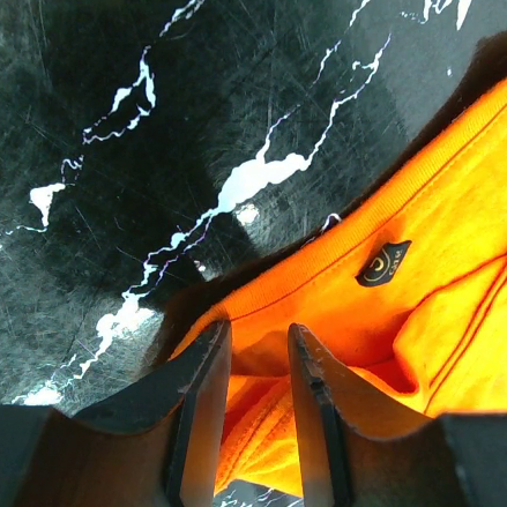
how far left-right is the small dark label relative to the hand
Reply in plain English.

Should be 4.3 cm to the right.

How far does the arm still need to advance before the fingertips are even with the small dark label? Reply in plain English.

1.9 cm in the pointing direction.

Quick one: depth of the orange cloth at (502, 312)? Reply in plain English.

It's about 20.9 cm away.

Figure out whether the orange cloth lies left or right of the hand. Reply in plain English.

Right, no doubt.

